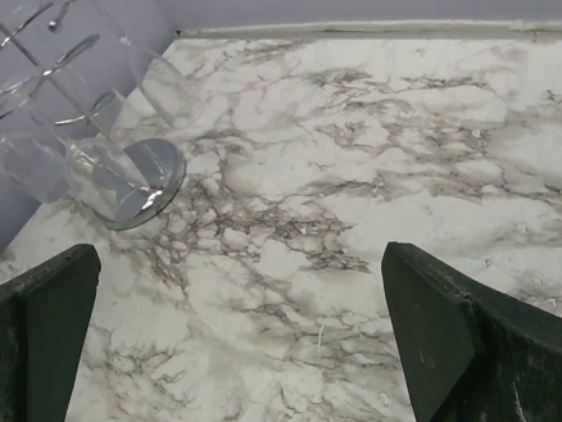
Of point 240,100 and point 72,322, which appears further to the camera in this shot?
point 240,100

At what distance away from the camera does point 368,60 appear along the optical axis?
2.156 feet

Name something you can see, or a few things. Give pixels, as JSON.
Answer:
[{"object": "rack", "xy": [44, 60]}]

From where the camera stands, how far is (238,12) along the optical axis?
834 mm

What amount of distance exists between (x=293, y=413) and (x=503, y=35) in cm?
48.0

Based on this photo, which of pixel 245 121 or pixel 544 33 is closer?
pixel 544 33

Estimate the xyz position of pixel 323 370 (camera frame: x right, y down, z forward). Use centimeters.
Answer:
(3.7, 13.7, 44.4)

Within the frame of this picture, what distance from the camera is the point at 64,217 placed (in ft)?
2.393

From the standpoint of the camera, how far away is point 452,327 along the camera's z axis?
0.329 feet

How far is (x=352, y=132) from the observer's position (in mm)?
594

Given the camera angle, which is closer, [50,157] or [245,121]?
[50,157]

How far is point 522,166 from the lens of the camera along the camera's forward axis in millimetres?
480

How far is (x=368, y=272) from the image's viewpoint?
1.577 feet

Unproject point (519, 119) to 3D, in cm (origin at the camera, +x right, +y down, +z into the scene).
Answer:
(23.9, -9.2, 51.1)

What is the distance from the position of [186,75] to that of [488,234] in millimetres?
557

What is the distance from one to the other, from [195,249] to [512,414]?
52.5 cm

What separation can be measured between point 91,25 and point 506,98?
26.01 inches

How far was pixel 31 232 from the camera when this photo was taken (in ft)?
2.424
